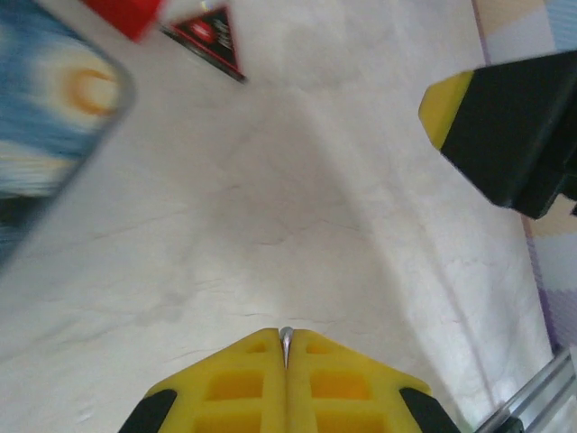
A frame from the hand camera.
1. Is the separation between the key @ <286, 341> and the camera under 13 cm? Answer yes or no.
Yes
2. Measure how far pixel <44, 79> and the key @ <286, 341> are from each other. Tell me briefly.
approx 13.0 cm
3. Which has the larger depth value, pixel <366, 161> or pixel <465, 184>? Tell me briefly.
Pixel <465, 184> is more distant.
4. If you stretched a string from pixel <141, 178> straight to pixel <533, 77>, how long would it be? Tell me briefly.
20.3 cm
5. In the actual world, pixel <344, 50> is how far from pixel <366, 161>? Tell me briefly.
11.5 cm or so.
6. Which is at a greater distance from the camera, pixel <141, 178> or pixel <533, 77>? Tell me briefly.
Pixel <141, 178> is more distant.
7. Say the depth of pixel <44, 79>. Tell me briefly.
13.1 cm, roughly.
